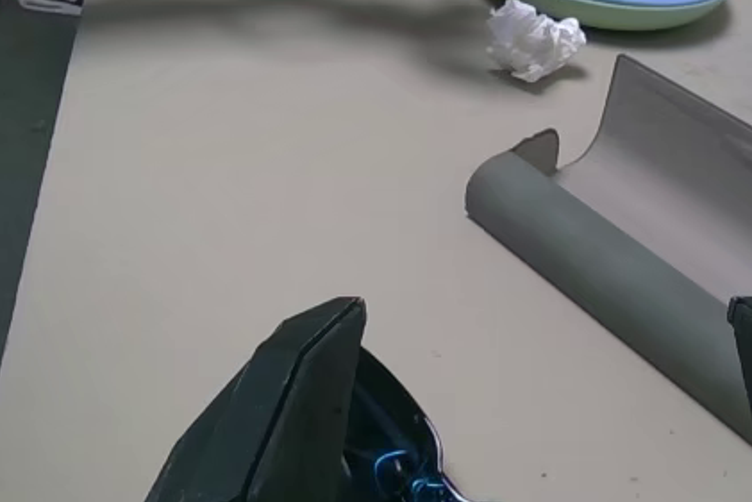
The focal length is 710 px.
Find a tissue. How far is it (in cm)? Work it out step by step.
Position in the image: (533, 43)
Edge pixels: (490, 30), (569, 56)
Size in pixels = sqrt((569 - 490)^2 + (56 - 30)^2) = 83 px
Actual size ≈ 4.5 cm
Distance from the camera = focal length * actual size / size in pixels = 710 * 4.5 / 83 = 38.5 cm
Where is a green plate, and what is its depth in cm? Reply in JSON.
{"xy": [597, 13], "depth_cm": 41.6}
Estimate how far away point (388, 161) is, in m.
0.31
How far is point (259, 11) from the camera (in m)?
0.39
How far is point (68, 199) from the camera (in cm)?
26.0
